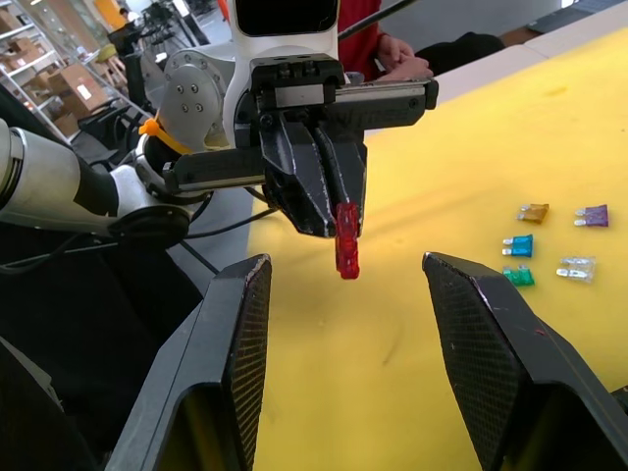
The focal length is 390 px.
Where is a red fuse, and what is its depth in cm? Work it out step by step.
Pixel: (345, 252)
Opposite edges: (347, 202), (348, 279)
Size in pixels = sqrt((348 - 347)**2 + (279 - 202)**2) = 77 px
Actual size ~ 1.9 cm
Distance = focal length * actual size / size in pixels = 390 * 1.9 / 77 = 9.6 cm
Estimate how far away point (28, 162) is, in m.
0.248
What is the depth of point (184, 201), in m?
0.322
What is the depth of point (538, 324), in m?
0.066
